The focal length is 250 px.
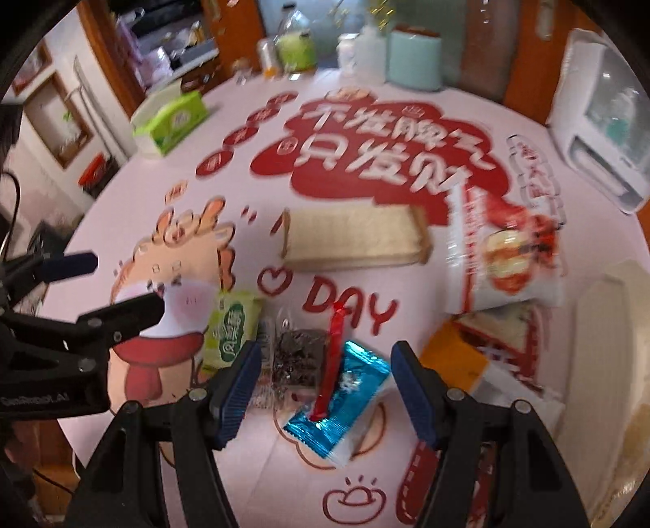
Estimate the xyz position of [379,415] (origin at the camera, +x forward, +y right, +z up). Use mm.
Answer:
(146, 36, -91)

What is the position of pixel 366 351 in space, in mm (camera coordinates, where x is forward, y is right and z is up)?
(154, 26, -46)

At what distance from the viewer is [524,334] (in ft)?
0.472

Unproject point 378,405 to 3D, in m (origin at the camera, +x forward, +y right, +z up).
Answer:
(0.149, 0.035, -0.085)

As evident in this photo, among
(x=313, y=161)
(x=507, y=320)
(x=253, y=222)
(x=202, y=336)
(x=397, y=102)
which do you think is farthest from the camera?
(x=397, y=102)

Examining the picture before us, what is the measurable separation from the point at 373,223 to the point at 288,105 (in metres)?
0.300

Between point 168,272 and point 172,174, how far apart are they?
0.179 metres

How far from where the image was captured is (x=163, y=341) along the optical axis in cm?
18.3

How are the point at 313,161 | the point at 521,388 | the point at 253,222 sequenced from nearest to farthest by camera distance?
the point at 521,388, the point at 253,222, the point at 313,161

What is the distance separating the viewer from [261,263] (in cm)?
20.5

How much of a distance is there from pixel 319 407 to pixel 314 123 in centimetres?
33.6

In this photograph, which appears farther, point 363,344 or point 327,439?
point 363,344

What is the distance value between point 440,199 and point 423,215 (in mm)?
39

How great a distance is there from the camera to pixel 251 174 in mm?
259

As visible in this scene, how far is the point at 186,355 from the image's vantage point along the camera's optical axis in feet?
0.578

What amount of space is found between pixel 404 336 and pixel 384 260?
0.059m

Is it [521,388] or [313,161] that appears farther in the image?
[313,161]

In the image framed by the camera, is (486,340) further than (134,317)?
Yes

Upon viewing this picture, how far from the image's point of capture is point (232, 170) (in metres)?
0.268

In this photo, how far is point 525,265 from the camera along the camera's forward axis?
0.404 ft

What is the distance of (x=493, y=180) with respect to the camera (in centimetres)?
22.6

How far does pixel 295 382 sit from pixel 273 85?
1.807ft

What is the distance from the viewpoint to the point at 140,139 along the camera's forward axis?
296 mm
